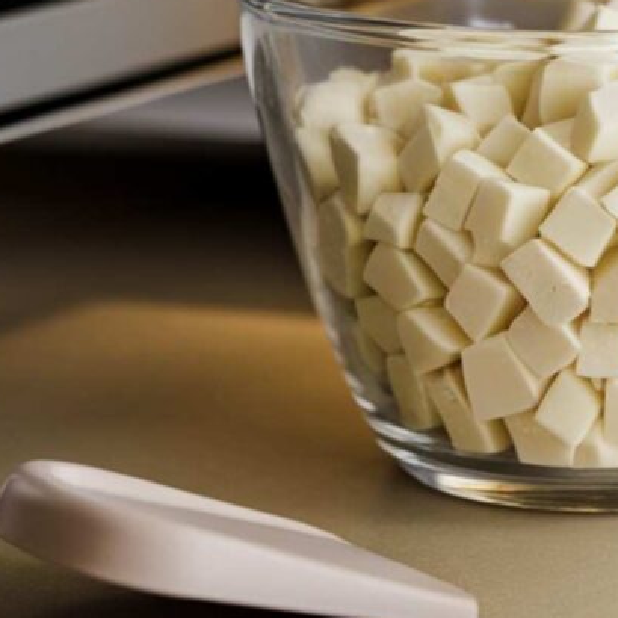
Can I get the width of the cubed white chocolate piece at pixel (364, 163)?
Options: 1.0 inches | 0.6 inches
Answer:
0.6 inches
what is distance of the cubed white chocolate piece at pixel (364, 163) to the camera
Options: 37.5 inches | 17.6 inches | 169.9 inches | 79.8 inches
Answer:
37.5 inches
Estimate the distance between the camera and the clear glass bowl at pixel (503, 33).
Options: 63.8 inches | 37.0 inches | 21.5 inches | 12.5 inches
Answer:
37.0 inches
